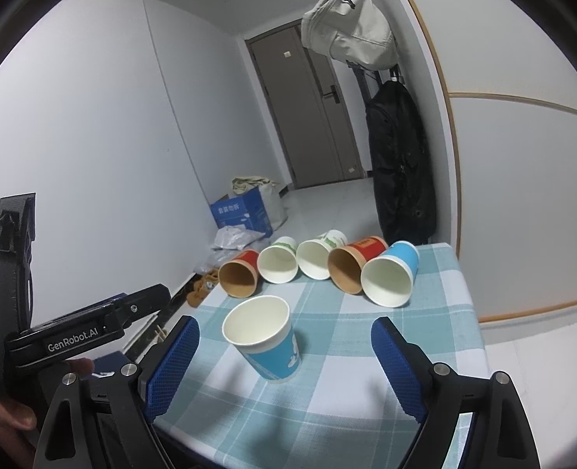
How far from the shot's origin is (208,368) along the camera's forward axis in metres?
0.265

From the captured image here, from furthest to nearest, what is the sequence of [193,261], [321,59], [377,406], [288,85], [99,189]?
[288,85] → [321,59] → [193,261] → [99,189] → [377,406]

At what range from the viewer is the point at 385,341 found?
0.089 m

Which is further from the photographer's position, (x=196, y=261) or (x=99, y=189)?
(x=196, y=261)

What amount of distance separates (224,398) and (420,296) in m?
0.273

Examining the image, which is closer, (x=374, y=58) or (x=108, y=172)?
(x=374, y=58)

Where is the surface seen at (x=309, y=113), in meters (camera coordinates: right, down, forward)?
(0.224, -1.314, 2.358)

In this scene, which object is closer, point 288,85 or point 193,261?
point 193,261

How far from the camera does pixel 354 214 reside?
5.473ft

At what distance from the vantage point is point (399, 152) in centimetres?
48.7

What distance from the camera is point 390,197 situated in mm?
560

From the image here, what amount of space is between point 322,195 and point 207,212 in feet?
3.919

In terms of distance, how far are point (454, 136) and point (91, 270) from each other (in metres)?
1.271

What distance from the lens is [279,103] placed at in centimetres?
240.1

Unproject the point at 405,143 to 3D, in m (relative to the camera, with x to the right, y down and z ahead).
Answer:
(0.269, -0.213, 0.479)

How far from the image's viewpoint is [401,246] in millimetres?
298

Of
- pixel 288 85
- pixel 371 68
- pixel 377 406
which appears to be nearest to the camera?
pixel 377 406

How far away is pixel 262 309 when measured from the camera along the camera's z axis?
0.813ft

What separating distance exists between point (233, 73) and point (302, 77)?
72.5cm

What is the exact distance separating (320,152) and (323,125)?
308 millimetres

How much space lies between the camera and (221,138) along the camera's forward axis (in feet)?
5.760

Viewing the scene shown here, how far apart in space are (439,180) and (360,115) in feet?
6.902

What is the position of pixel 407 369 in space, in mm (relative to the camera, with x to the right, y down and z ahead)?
(43, 47, 68)
